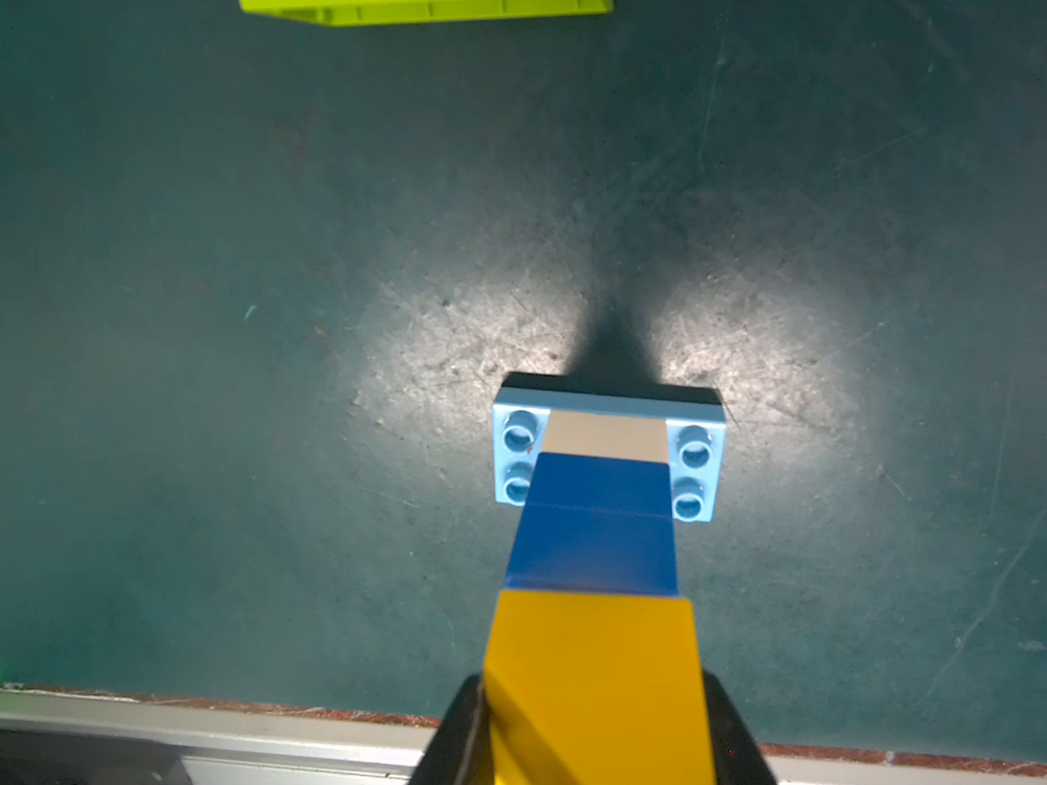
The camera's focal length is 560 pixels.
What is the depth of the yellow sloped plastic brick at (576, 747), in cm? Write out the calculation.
Actual size: about 3.2 cm
Opposite edges: (494, 757), (708, 732)
Size in the image = sqrt((708 - 494)^2 + (757 - 732)^2) = 215 px
Distance = focal length * actual size / size in the image = 560 * 3.2 / 215 = 8.3 cm
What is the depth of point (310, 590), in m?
0.206
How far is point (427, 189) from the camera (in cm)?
14.2
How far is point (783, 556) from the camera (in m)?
0.180
